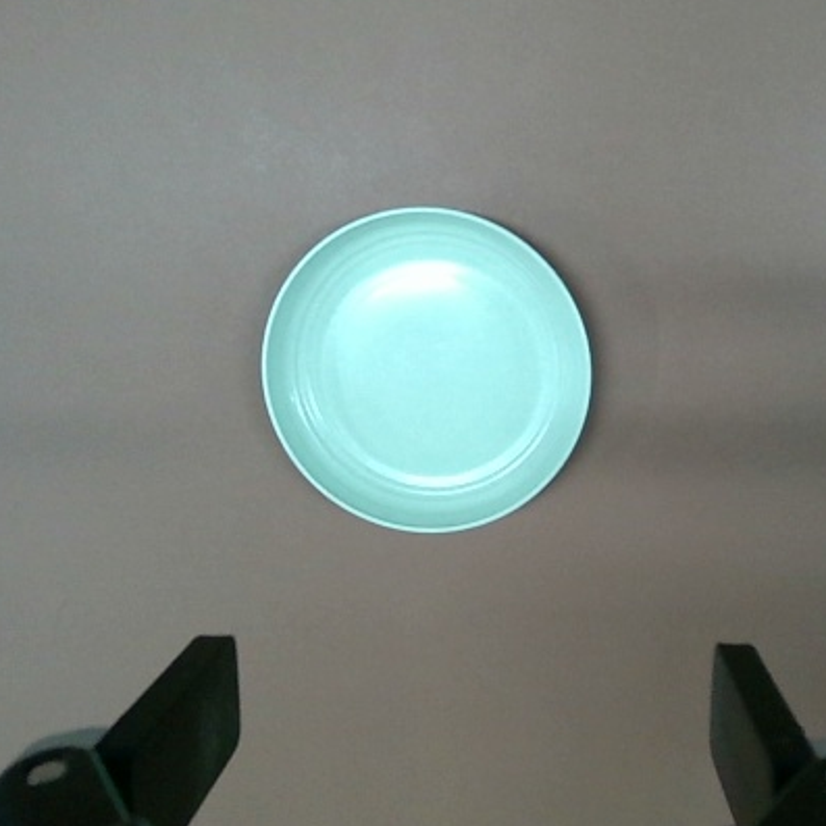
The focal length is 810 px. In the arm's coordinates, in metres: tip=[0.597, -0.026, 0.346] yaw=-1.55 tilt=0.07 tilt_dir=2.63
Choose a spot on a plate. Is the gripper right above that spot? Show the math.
Plate: at (427, 352)
Where the gripper would land: (532, 393)
Gap right in the picture ≈ -0.065 m
Gap up in the picture ≈ 0.026 m
Picture right, in the arm's axes = (cos(yaw), sin(yaw)) = (cos(-1.55), sin(-1.55)) = (0.021, -1.000)
Picture up, in the arm's axes = (-sin(yaw), cos(yaw)) = (1.000, 0.021)
Move = gap right · picture right + gap up · picture up = -0.065 · (0.021, -1.000) + 0.026 · (1.000, 0.021) = (0.025, 0.066) m
Goal = tip + move = (0.597, -0.026) + (0.025, 0.066) = (0.622, 0.040) m
Length of the move = √(0.025² + 0.066²) = 0.071 m
Lined up (within 0.02 m)? 0.071 ≥ 0.02, so no
